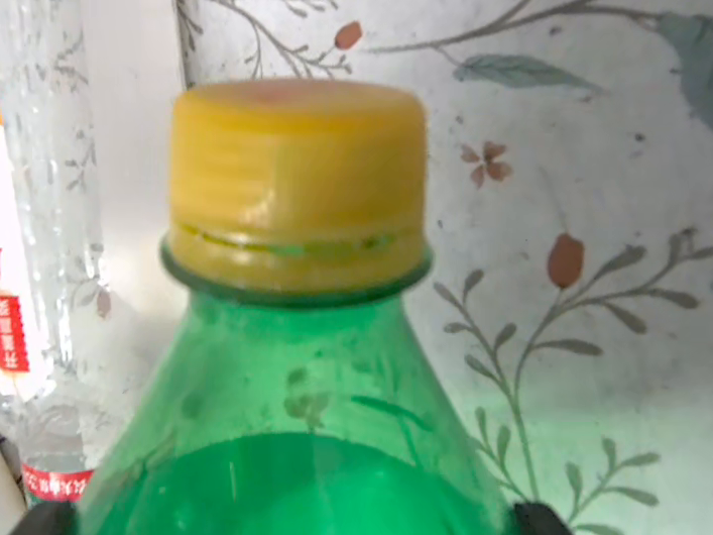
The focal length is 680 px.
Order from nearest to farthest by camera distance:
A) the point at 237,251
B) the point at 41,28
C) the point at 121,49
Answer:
the point at 237,251, the point at 41,28, the point at 121,49

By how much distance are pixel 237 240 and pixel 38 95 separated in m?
0.095

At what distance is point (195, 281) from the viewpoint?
0.255 ft

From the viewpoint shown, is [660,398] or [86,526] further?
[660,398]

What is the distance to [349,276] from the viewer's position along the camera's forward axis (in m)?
0.075

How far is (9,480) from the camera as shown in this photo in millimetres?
281

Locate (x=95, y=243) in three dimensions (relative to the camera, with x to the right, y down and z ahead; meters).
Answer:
(-0.064, -0.006, 0.161)

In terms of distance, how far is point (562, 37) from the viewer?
14.0 centimetres

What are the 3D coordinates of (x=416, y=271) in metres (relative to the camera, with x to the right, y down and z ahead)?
(0.007, 0.000, 0.082)

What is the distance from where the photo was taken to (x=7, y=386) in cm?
15.8

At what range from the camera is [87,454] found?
173mm

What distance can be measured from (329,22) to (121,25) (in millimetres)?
52

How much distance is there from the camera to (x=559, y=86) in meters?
0.142

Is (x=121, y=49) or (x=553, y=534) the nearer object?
(x=553, y=534)

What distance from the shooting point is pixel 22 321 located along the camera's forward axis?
149mm

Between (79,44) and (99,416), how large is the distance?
8.5 cm
